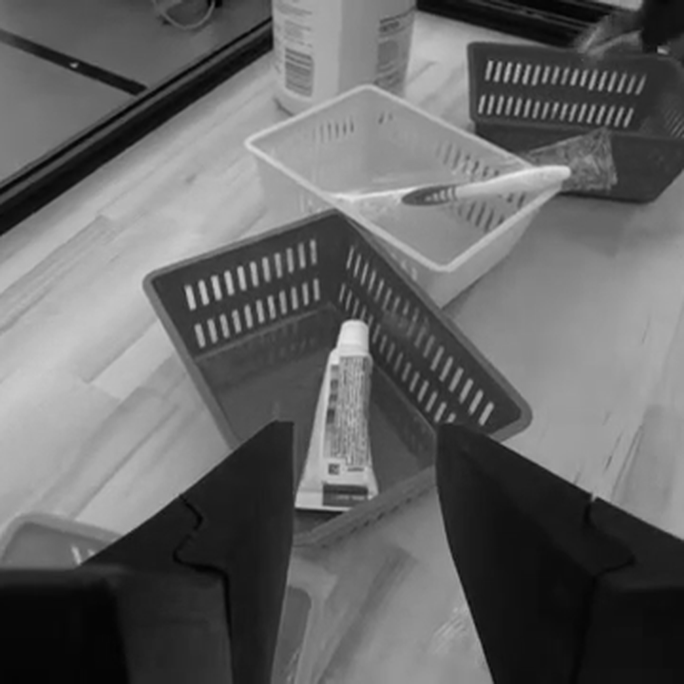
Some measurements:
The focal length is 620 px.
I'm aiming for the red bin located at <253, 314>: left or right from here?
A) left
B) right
A
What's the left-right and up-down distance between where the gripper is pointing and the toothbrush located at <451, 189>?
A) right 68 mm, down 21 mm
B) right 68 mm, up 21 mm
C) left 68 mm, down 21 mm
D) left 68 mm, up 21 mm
B
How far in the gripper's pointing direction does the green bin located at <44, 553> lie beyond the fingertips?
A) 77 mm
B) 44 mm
A
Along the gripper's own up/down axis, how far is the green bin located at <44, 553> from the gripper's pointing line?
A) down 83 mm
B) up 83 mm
A
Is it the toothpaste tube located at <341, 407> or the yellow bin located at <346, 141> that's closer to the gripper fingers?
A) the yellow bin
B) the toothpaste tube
B
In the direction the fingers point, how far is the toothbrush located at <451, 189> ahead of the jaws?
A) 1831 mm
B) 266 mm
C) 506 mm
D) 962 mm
B
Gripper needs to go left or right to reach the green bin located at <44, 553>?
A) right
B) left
B
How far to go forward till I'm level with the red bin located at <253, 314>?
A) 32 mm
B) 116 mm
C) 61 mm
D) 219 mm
D
